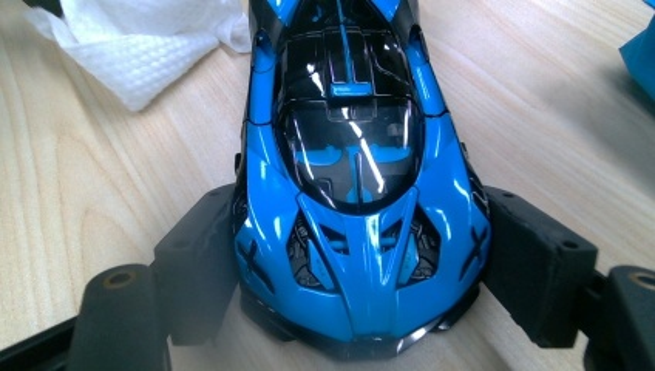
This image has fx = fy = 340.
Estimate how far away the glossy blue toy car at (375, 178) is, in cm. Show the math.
Physical size ~ 5.6 cm
Endpoints: (238, 178), (476, 178)
Apparent size = 476 - 238 = 238 px
Depth = focal length * physical size / apparent size = 340 * 5.6 / 238 = 8.0 cm
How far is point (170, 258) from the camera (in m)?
0.062
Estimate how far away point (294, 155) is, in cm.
8.0
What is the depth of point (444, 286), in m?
0.081
